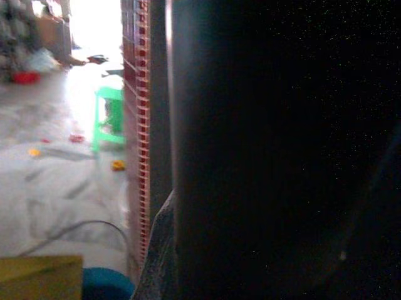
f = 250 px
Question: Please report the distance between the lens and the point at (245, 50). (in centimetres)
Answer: Maybe 5.1 cm.

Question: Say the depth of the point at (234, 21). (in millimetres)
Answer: Somewhere near 50 mm.

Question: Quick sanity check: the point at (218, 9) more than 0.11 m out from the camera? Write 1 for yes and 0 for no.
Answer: 0

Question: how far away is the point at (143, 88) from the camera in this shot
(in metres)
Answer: 0.469 m or so.

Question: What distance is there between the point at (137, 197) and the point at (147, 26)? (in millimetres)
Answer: About 417 mm apart.

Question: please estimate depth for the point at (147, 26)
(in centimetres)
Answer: About 41.4 cm from the camera.

